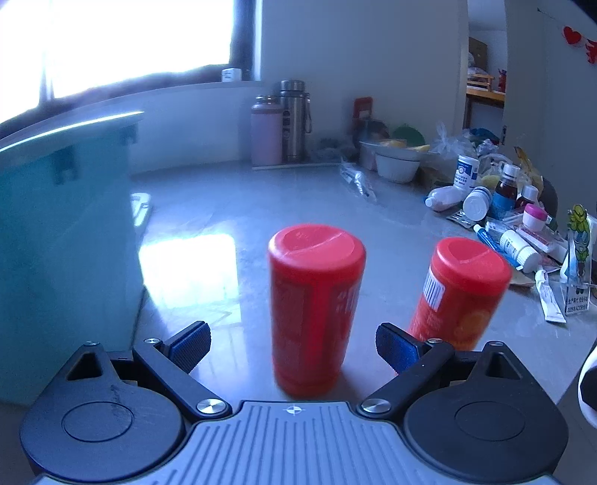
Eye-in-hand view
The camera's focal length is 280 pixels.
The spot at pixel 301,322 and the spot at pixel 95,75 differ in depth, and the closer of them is the spot at pixel 301,322.
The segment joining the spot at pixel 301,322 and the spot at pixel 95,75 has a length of 103.4cm.
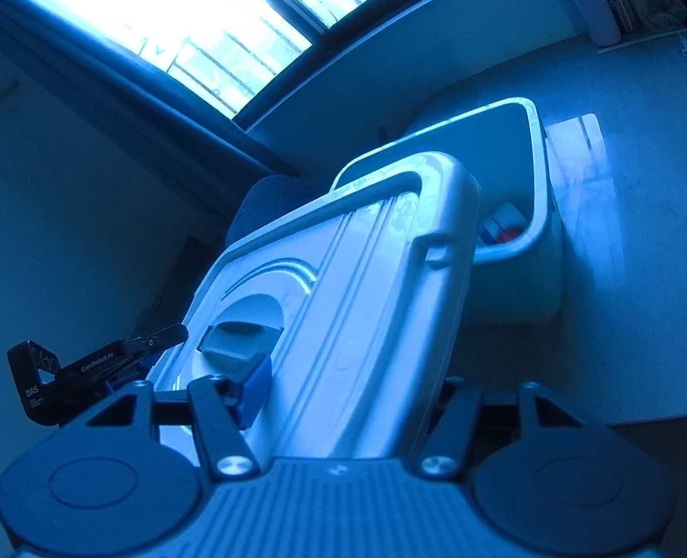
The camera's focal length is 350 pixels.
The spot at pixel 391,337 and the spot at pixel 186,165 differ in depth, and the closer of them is the spot at pixel 391,337.
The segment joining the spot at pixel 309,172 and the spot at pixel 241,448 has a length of 128.7cm.
